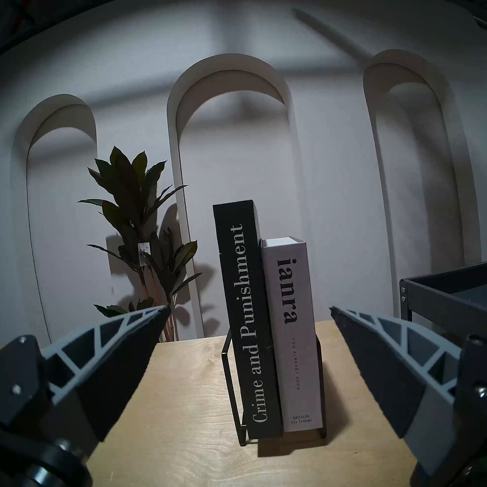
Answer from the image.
[request] how wide would u say the taller black book located at 234,219 is
Report lengths in mm. Return JSON.
[reply] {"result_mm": 41}
[request] Given the plant located at 132,185 and the pale grey-white book located at 285,256, return the one closer to the camera. Return JSON.
[reply] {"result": "pale grey-white book"}
